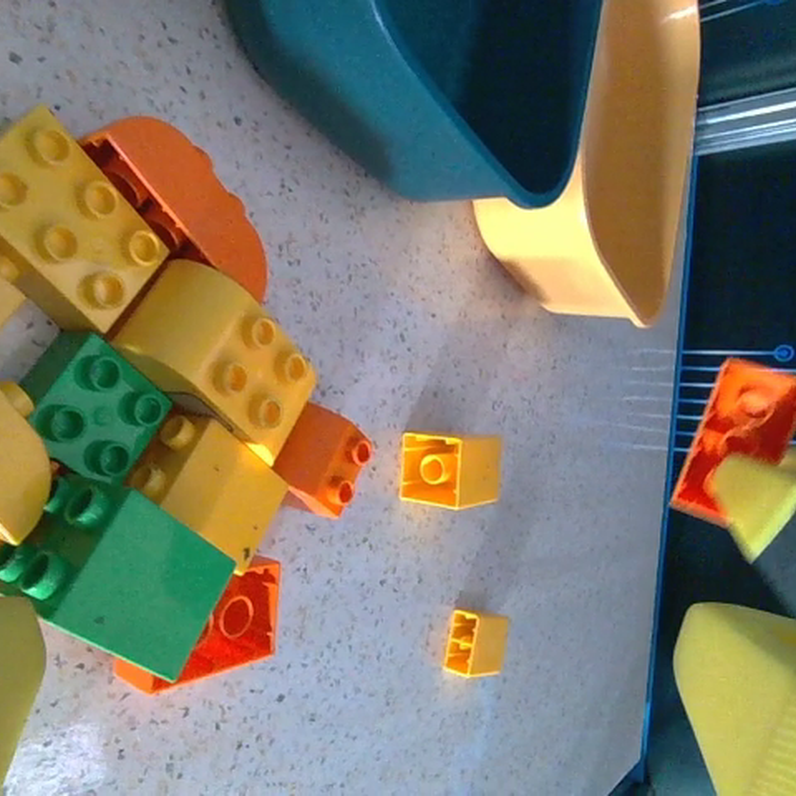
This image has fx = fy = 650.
Query: To stretch a string straight from the camera to one object, which needs the longer string, the orange-red lego @ (755, 407) or the green lego @ (100, 413)?
Result: the orange-red lego
Query: If crop_x is updated from the green brick @ (110, 567)'s center x to the orange-red lego @ (755, 407)'s center x, does the crop move toward the left or right?
Result: right
Query: Which would be the incorrect pick if the instruction was 'take the one on the left in this view', the green lego @ (100, 413) or the orange-red lego @ (755, 407)?
Result: the orange-red lego
Query: If the hand sits mid-frame, which side of it, right or left, has more room to spare because of the green lego @ (100, 413)?
Result: right
Query: Sliding a ruler held flat across the picture from its bottom edge upward, which of the green lego @ (100, 413) or the green brick @ (110, 567) does the ruler reach first?
Result: the green brick
Query: Suppose the green brick @ (110, 567) and the orange-red lego @ (755, 407) were shifted, keeping their distances from the camera, so it looked straight through both. Which would be in front, the green brick @ (110, 567) or the orange-red lego @ (755, 407)?
Result: the green brick
